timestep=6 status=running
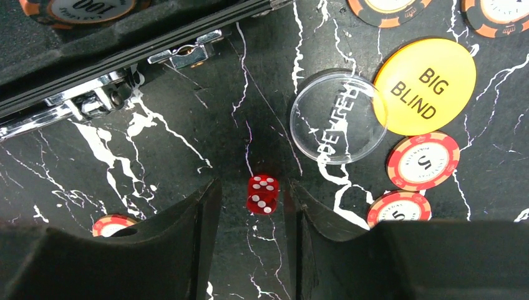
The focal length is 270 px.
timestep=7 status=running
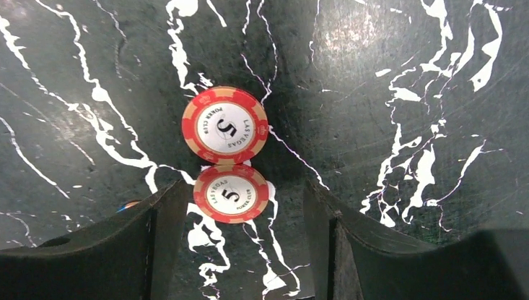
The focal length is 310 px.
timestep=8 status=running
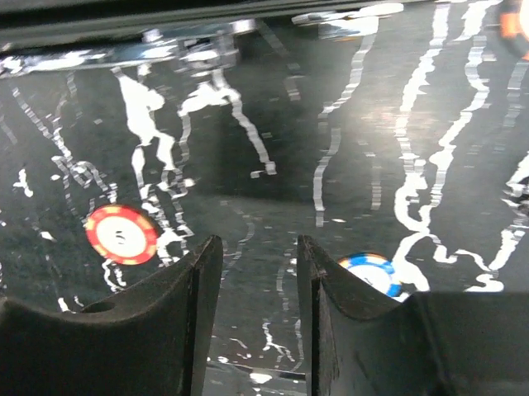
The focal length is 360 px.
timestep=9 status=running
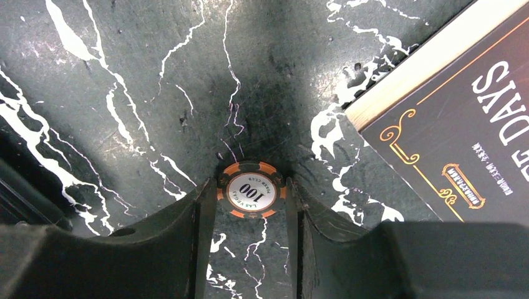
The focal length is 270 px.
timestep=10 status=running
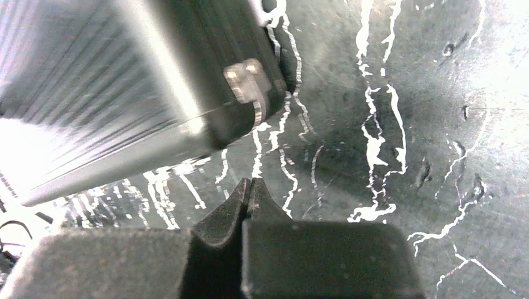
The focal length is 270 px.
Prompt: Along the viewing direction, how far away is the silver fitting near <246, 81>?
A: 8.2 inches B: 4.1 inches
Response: B

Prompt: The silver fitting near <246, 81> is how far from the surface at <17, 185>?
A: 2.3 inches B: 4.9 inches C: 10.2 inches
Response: C

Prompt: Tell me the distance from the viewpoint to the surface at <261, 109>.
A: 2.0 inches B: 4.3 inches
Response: B

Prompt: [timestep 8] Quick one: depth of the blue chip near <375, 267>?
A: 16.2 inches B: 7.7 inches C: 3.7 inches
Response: B

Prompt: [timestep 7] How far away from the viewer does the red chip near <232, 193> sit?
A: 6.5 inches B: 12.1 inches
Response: A

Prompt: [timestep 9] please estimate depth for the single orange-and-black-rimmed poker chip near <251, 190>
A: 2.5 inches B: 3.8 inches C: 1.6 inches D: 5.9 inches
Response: D

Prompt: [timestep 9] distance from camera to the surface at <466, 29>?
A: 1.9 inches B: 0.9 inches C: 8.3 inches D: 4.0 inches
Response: D

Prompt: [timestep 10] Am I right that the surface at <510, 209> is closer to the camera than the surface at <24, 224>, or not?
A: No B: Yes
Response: B

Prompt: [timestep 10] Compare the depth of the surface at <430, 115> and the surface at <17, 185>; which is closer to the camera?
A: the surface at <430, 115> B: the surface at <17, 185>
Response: A

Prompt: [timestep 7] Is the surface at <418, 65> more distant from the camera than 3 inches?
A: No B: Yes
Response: B

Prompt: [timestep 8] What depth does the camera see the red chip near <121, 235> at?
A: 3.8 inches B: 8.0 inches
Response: B

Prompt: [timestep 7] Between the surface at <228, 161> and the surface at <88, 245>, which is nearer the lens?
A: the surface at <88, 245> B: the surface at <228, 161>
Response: A

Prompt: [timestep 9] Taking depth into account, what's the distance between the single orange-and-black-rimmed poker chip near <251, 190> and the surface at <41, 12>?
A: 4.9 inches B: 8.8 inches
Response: A

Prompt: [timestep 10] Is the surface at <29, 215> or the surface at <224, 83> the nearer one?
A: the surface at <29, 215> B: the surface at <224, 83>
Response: B

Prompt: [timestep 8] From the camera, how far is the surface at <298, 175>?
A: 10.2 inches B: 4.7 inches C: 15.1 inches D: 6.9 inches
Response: D

